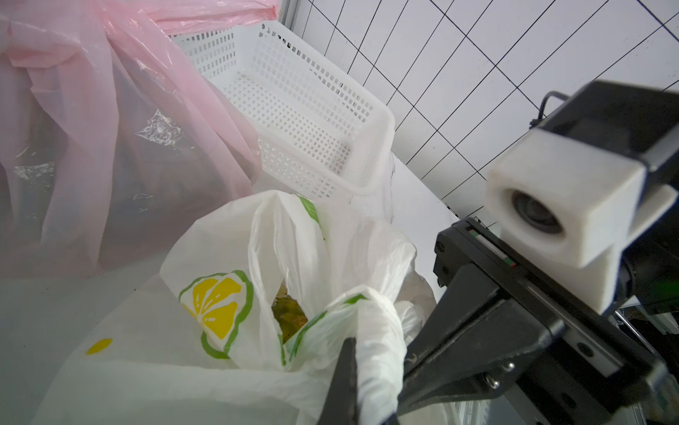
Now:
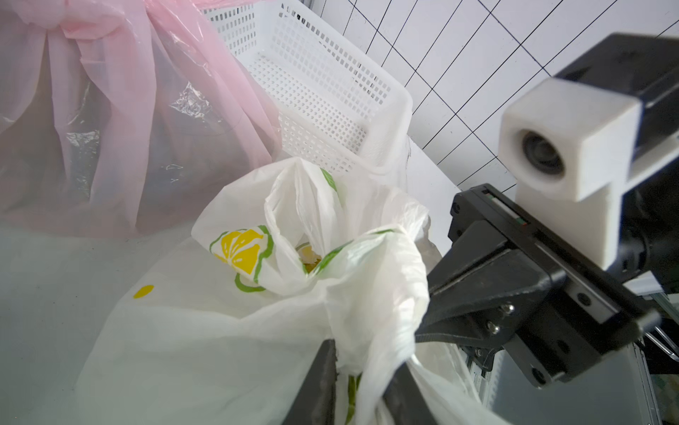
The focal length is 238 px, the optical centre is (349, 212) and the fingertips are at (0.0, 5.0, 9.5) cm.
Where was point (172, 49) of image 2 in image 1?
[138, 75]
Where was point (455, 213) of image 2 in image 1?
[440, 251]
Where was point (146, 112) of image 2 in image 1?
[107, 142]
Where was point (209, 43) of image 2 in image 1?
[180, 69]
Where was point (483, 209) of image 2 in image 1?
[469, 251]
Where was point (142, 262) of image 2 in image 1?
[105, 302]
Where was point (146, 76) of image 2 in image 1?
[106, 106]
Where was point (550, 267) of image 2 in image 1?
[547, 317]
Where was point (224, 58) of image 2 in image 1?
[196, 84]
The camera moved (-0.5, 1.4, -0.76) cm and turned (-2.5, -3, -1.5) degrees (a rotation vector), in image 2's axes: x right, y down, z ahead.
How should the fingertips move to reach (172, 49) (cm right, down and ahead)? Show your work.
In image 1: (138, 75)
Lens distortion: small
Without the rotation = (138, 75) rotated by (2.5, 3, 1.5) degrees = (158, 62)
Disparity in x = 158 - 172 = -14 px
Pixels from centre = 158 - 349 = -191 px
Depth = (focal length · move right - pixels from centre · move ahead) / disparity = (238 · (-0.5) - (-191) · (-0.76)) / (-14) = (-119 - 145.16) / (-14) = -264.16 / (-14) = 18.9 cm
Right of the camera ≈ -14.1 cm
Down from the camera ≈ -12.2 cm
From the fingertips = (right, down, depth) - fingertips = (-14.1, -12.2, 18.9) - (0.0, 5.0, 9.5) = (-14.1, -17.2, 9.4) cm
Between the fingers? no
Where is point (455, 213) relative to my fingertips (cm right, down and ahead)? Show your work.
In image 1: (440, 251)
Lens distortion: small, but non-square pixels can throw off triangulation
Depth by eye ≈ 17.0 cm
Right of the camera = (x - centre x) · depth / focal length = (455 - 349) · 17.0 / 238 = 7.6 cm
Down from the camera = (y - centre y) · depth / focal length = (213 - 212) · 17.0 / 238 = 0.1 cm
From the fingertips = (right, down, depth) - fingertips = (7.6, 0.1, 17.0) - (0.0, 5.0, 9.5) = (7.6, -4.9, 7.5) cm
Between the fingers? no
